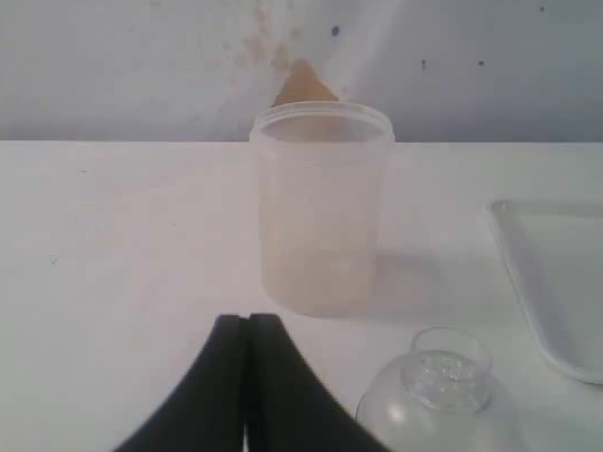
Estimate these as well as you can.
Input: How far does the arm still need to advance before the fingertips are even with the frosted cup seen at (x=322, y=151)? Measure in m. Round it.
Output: Roughly 0.23 m ahead of the tips.
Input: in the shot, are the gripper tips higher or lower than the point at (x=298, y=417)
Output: In the shot, the gripper tips appear higher than the point at (x=298, y=417).
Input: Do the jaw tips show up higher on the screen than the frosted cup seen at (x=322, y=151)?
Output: No.
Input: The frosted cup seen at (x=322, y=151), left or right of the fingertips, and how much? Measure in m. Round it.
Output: 0.05 m right, more or less.
